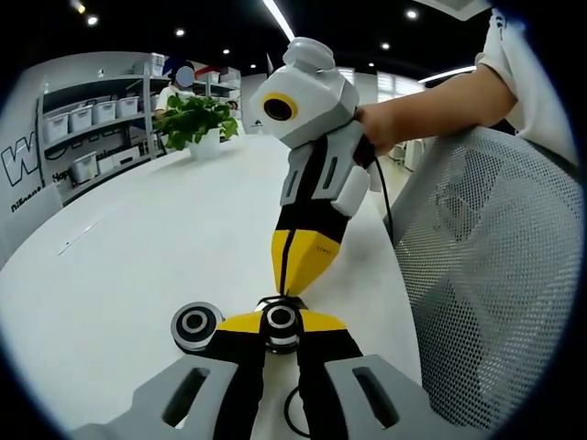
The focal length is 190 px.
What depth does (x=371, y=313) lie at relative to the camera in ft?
0.464

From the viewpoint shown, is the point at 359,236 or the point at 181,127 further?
the point at 181,127

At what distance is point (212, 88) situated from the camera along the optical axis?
297.8 centimetres

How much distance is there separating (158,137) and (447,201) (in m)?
2.900

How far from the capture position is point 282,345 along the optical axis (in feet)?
0.364

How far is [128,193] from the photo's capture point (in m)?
0.429

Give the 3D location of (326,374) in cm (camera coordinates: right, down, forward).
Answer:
(1.3, 5.1, 5.1)

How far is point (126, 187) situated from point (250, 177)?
19.20 inches

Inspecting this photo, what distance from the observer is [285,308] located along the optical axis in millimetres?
130

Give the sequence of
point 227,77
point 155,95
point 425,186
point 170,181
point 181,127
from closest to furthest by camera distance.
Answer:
point 425,186
point 170,181
point 181,127
point 155,95
point 227,77

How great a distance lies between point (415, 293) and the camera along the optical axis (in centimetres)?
17.2

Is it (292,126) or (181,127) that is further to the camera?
(181,127)

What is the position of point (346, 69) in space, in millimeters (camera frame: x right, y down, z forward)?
(1637, -4481, 4115)

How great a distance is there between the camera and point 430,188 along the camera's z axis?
209 millimetres

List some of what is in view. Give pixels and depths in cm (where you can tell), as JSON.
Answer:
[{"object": "mesh chair", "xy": [477, 276]}, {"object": "small metal wheel", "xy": [280, 323], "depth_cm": 12.3}, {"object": "thin black rubber ring", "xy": [278, 300]}]

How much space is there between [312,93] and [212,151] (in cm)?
75.3

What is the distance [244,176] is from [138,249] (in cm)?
31.8

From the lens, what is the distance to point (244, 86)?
458.8 centimetres
